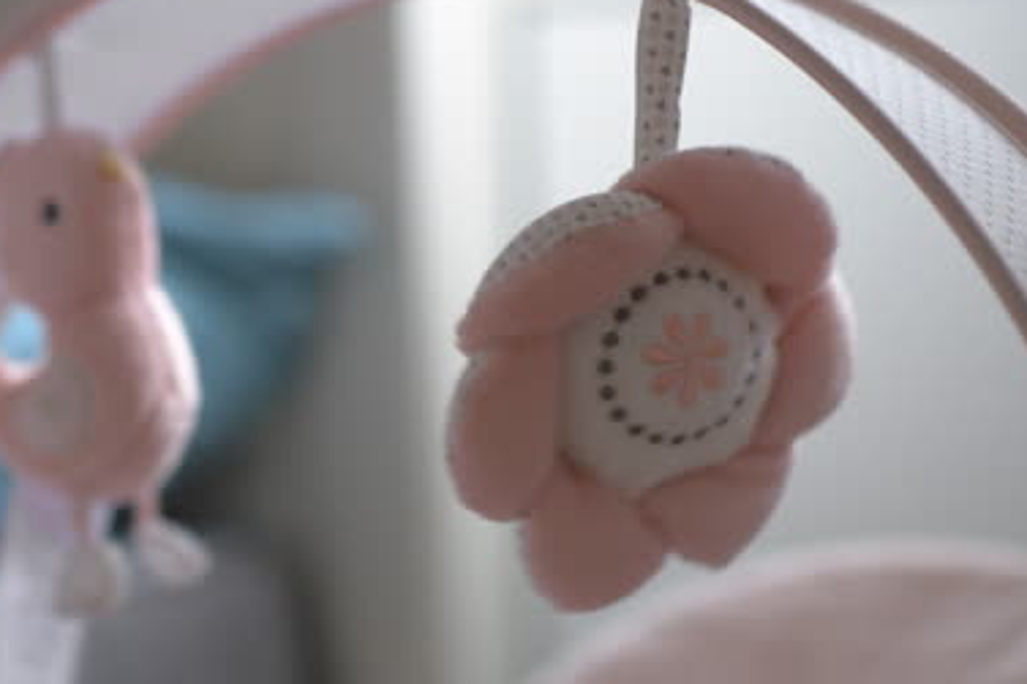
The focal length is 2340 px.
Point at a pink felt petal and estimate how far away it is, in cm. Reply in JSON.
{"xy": [567, 282], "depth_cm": 50.2}
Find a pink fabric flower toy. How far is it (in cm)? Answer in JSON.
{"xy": [652, 355], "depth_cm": 51.5}
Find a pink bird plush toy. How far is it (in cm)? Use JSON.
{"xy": [91, 358], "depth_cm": 60.8}
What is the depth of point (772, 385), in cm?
54.0
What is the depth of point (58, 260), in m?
0.610
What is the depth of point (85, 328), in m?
0.610
